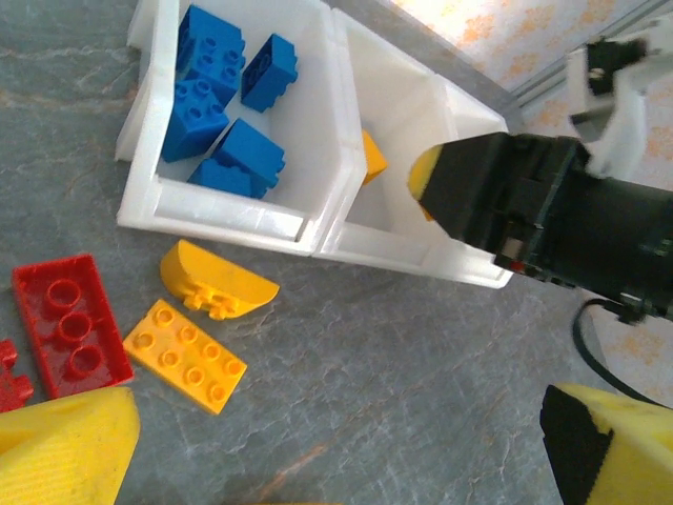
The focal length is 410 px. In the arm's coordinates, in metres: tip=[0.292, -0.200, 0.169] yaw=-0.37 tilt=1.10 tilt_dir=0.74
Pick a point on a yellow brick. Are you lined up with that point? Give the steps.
Yellow brick: at (166, 342)
Spot straight below the gripper: (131, 437)
Error right in the image ≈ 0.006 m
Error up in the image ≈ 0.046 m
Image right, in the arm's axes = (cos(yaw), sin(yaw)) = (cos(-0.37), sin(-0.37)) = (0.932, -0.362)
Image up, in the arm's axes = (-sin(yaw), cos(yaw)) = (0.362, 0.932)
Move = error right * image right + error up * image up = 0.006 * (0.932, -0.362) + 0.046 * (0.362, 0.932) = (0.022, 0.041) m
Target = tip + move = (0.292, -0.200) + (0.022, 0.041) = (0.314, -0.159) m
Distance to move = sqrt(0.022^2 + 0.041^2) = 0.047 m
Lined up (within 0.02 m)? 0.047 >= 0.02, so no
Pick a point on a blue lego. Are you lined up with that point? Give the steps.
Blue lego: at (269, 73)
Spot straight below the gripper: (131, 437)
Error right in the image ≈ 0.032 m
Error up in the image ≈ 0.239 m
Image right, in the arm's axes = (cos(yaw), sin(yaw)) = (cos(-0.37), sin(-0.37)) = (0.932, -0.362)
Image up, in the arm's axes = (-sin(yaw), cos(yaw)) = (0.362, 0.932)
Move = error right * image right + error up * image up = 0.032 * (0.932, -0.362) + 0.239 * (0.362, 0.932) = (0.116, 0.211) m
Target = tip + move = (0.292, -0.200) + (0.116, 0.211) = (0.408, 0.011) m
Distance to move = sqrt(0.116^2 + 0.211^2) = 0.241 m
Lined up (within 0.02 m)? 0.241 >= 0.02, so no
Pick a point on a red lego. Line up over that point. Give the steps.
Red lego: at (61, 300)
Spot straight below the gripper: (131, 437)
Error right in the image ≈ -0.046 m
Error up in the image ≈ 0.056 m
Image right, in the arm's axes = (cos(yaw), sin(yaw)) = (cos(-0.37), sin(-0.37)) = (0.932, -0.362)
Image up, in the arm's axes = (-sin(yaw), cos(yaw)) = (0.362, 0.932)
Move = error right * image right + error up * image up = -0.046 * (0.932, -0.362) + 0.056 * (0.362, 0.932) = (-0.023, 0.069) m
Target = tip + move = (0.292, -0.200) + (-0.023, 0.069) = (0.269, -0.131) m
Distance to move = sqrt((-0.023)^2 + 0.069^2) = 0.073 m
Lined up already (within 0.02 m)? 0.073 >= 0.02, so no
